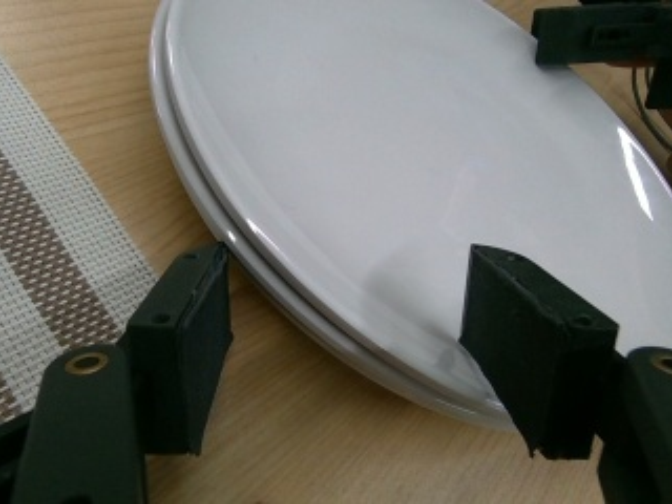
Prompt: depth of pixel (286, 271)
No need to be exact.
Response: It's 3 inches away.

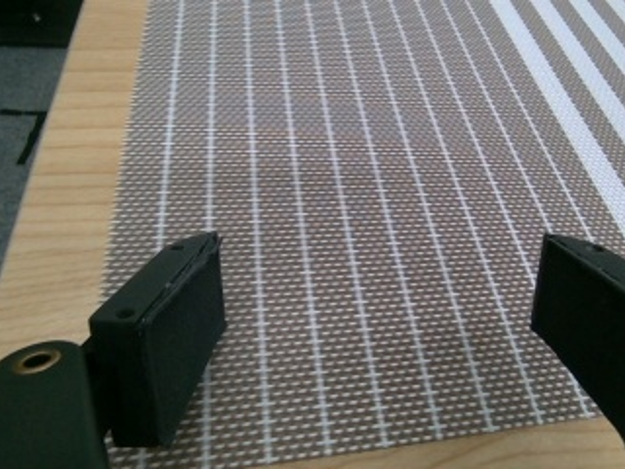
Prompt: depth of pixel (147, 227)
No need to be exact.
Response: It's 5 inches away.

